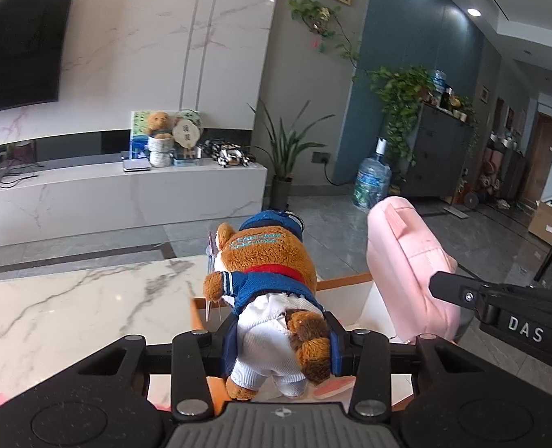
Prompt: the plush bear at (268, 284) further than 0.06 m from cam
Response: Yes

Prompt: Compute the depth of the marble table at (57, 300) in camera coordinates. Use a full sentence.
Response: The distance from the camera to the marble table at (57, 300) comes out to 0.43 m.

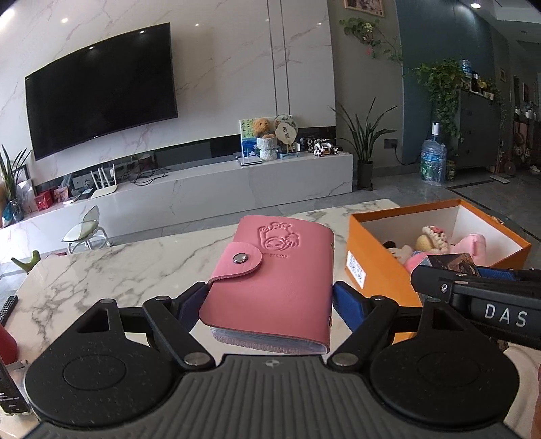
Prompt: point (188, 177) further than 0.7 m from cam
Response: Yes

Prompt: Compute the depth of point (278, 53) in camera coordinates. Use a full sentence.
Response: The distance from the camera to point (278, 53) comes out to 1.54 m.

